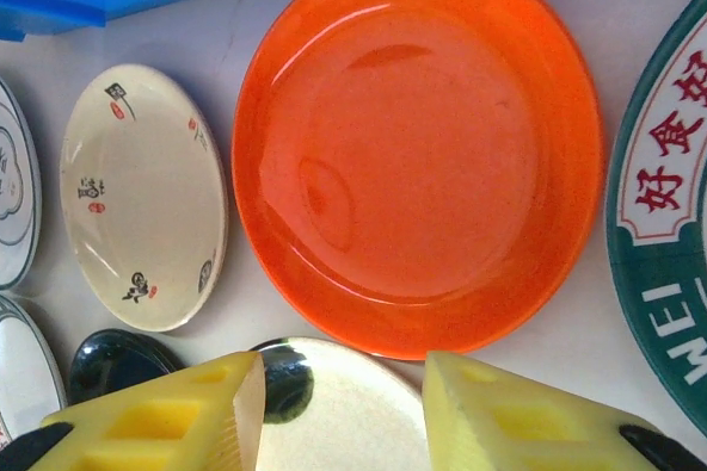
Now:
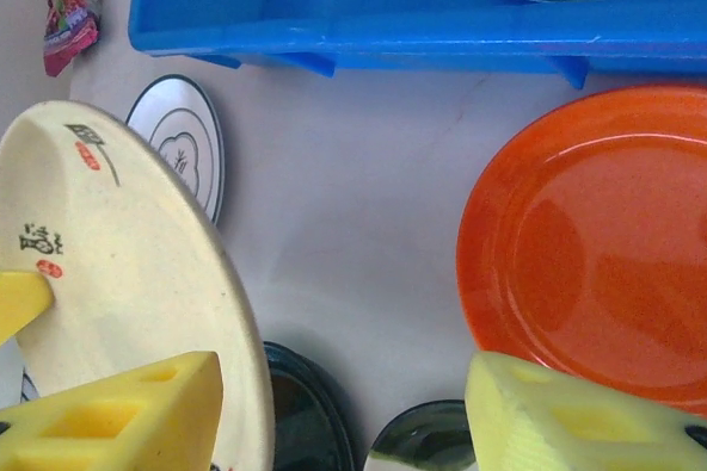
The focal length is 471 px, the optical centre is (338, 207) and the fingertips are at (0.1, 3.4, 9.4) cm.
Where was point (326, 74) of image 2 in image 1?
[93, 23]
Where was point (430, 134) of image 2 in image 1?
[209, 66]
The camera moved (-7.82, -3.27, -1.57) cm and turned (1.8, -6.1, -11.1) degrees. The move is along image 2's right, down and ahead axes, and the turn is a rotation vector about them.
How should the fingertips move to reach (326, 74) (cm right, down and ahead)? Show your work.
Same point in image 1: (93, 23)
Lens distortion: small
Corrected for the turn = (93, 23) rotated by (-1.8, 6.1, 11.1) degrees = (191, 11)
Shift in x = 191 - 326 = -135 px
Pixels from centre = 191 - 338 = -147 px
Depth = (focal length * move right - pixels from centre * move ahead) / shift = (471 * (-7.82) - (-147) * (-1.57)) / (-135) = (-3683.22 - 230.79) / (-135) = -3914.01 / (-135) = 29.0 cm
Right of the camera = (x - centre x) * depth / focal length = (326 - 338) * 29.0 / 471 = -0.7 cm
Down from the camera = (y - centre y) * depth / focal length = (74 - 207) * 29.0 / 471 = -8.2 cm
From the fingertips = (right, down, depth) - fingertips = (-0.7, -8.2, 29.0) - (0.1, 3.4, 9.4) = (-0.8, -11.6, 19.6) cm
Between the fingers? no
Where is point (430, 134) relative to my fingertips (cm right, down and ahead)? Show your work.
Same point in image 1: (209, 66)
Lens distortion: small
Corrected for the turn = (209, 66) rotated by (-1.8, 6.1, 11.1) degrees = (289, 68)
Shift in x = 289 - 430 = -141 px
Pixels from centre = 289 - 338 = -49 px
Depth = (focal length * move right - pixels from centre * move ahead) / shift = (471 * (-7.82) - (-49) * (-1.57)) / (-141) = (-3683.22 - 76.93) / (-141) = -3760.15 / (-141) = 26.7 cm
Right of the camera = (x - centre x) * depth / focal length = (430 - 338) * 26.7 / 471 = 5.2 cm
Down from the camera = (y - centre y) * depth / focal length = (134 - 207) * 26.7 / 471 = -4.1 cm
From the fingertips = (right, down, depth) - fingertips = (5.2, -4.1, 26.7) - (0.1, 3.4, 9.4) = (5.1, -7.5, 17.3) cm
Between the fingers? no
